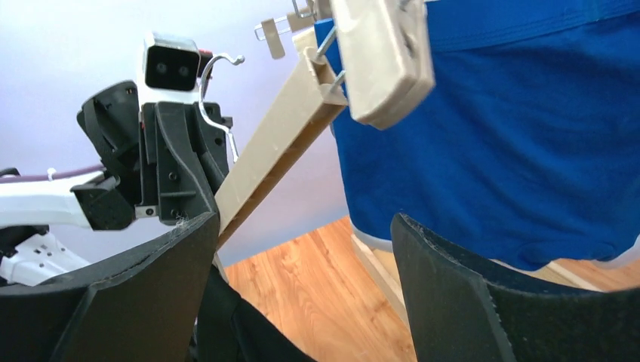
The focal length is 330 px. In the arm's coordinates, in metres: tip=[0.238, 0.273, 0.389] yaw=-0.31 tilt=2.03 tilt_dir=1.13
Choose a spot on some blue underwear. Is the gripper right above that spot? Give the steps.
Blue underwear: at (513, 136)
Spot straight below the gripper: (304, 221)
Error right in the picture ~ 0.137 m
Error up in the picture ~ 0.080 m
Picture right, in the arm's axes = (cos(yaw), sin(yaw)) = (cos(-0.31), sin(-0.31)) = (0.952, -0.305)
Picture up, in the arm's axes = (-sin(yaw), cos(yaw)) = (0.305, 0.952)
Move = error right * picture right + error up * picture up = 0.137 * (0.952, -0.305) + 0.080 * (0.305, 0.952) = (0.155, 0.034) m
New position = tip + move = (0.238, 0.273) + (0.155, 0.034) = (0.393, 0.307) m
Length of the move = sqrt(0.155**2 + 0.034**2) = 0.159 m
Lined up (within 0.02 m)? 0.159 >= 0.02, so no
